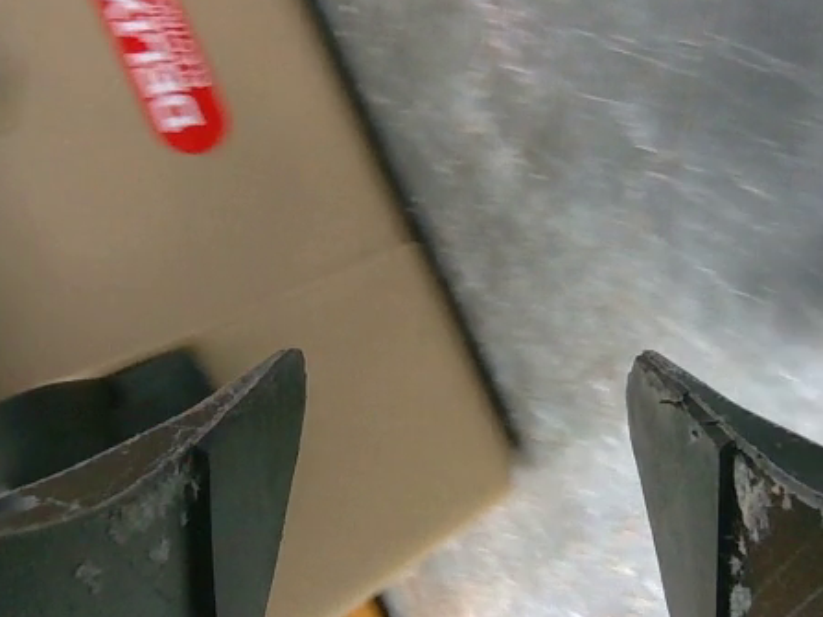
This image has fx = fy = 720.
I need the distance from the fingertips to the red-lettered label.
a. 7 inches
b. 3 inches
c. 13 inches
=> a. 7 inches
